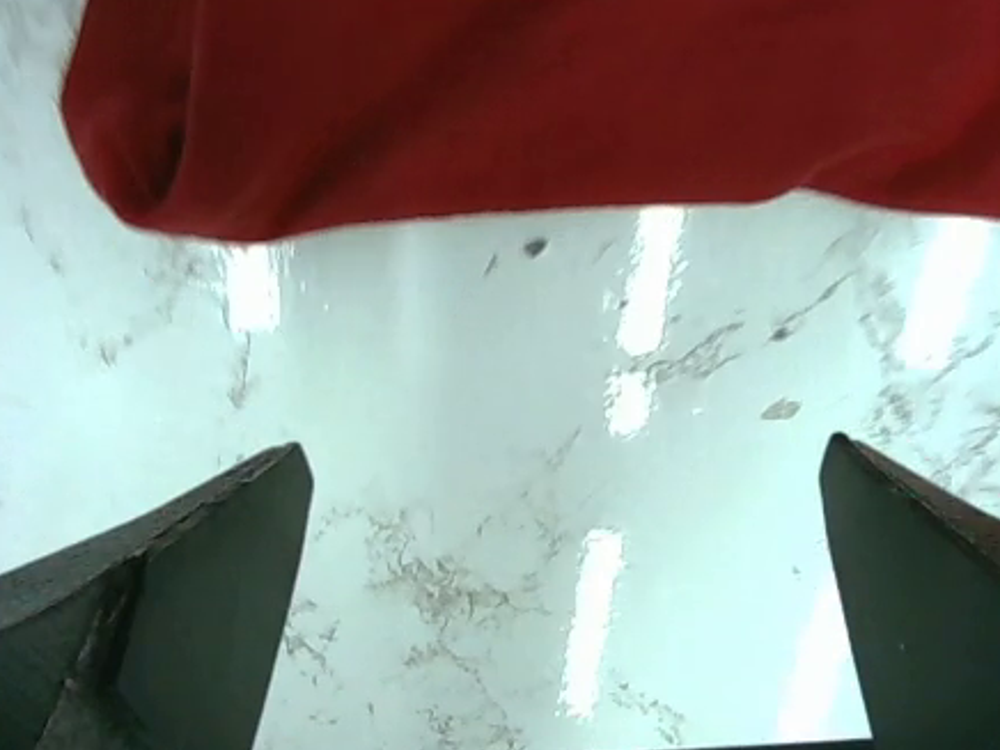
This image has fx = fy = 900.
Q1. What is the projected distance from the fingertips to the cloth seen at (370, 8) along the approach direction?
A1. Around 86 mm

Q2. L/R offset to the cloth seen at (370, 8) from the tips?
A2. 38 mm to the left

